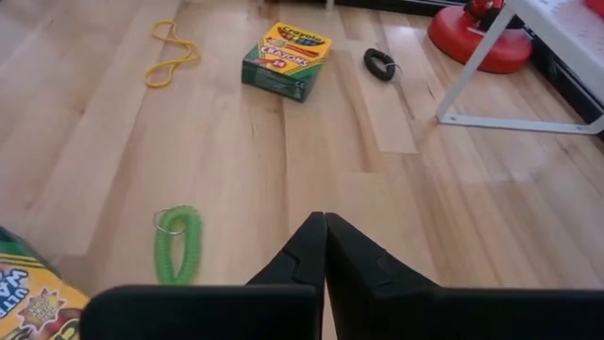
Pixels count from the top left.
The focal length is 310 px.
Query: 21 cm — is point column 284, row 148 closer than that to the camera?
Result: no
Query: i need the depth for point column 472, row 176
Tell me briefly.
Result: Looking through the camera, point column 472, row 176 is about 0.301 m away.
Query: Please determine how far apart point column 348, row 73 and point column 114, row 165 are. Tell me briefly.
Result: Between point column 348, row 73 and point column 114, row 165, the distance is 0.274 m.
